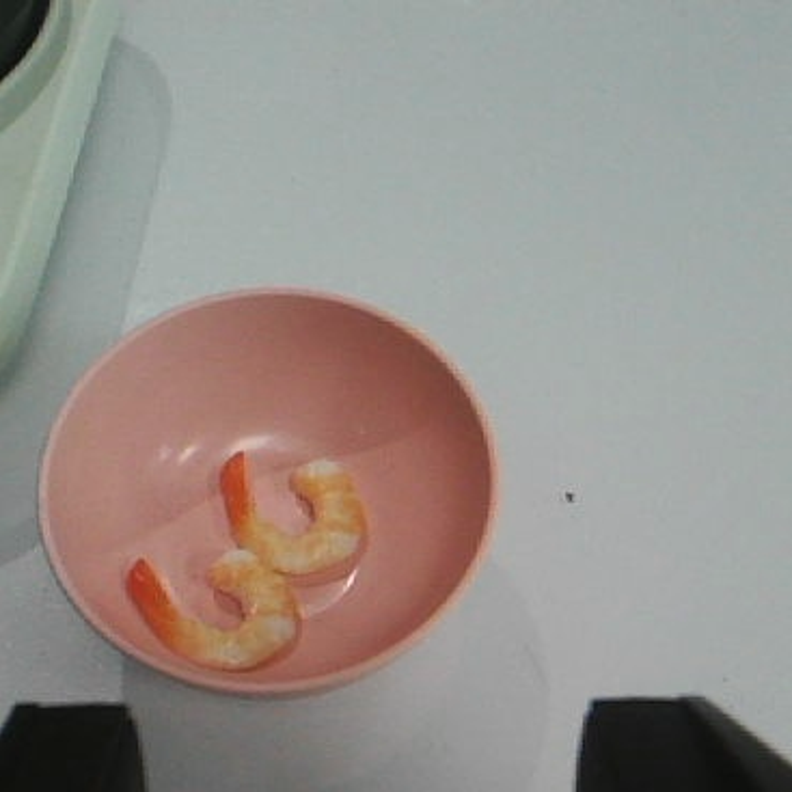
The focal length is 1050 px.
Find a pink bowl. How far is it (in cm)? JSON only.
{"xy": [288, 376], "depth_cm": 35.5}
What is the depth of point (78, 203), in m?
0.435
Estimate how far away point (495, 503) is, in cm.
30.2
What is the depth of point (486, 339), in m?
0.403
